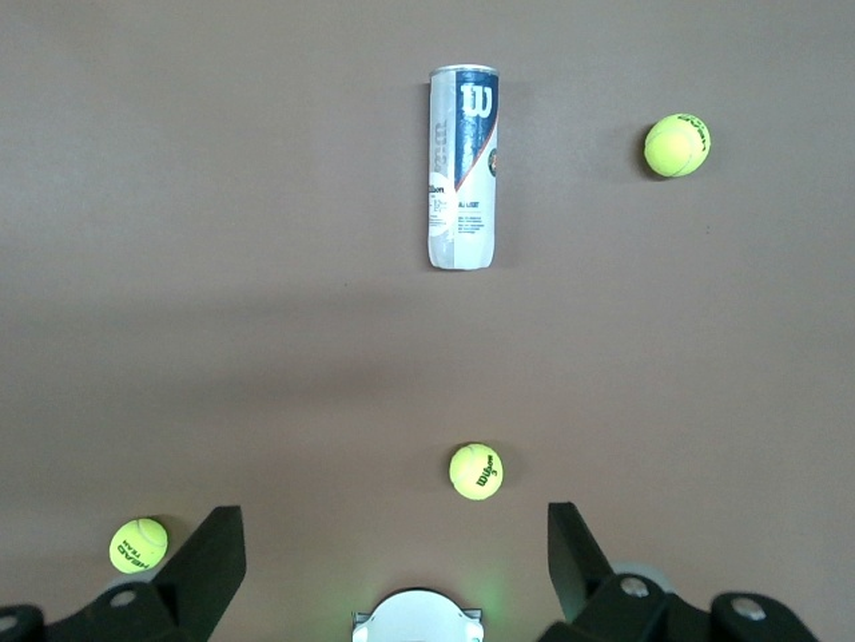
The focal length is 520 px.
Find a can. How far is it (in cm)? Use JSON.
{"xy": [464, 90], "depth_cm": 52.8}
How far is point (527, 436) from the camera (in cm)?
68.7
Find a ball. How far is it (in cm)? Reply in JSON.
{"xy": [677, 141], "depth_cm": 54.7}
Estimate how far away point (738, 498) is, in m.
0.705
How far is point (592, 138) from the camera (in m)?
0.601
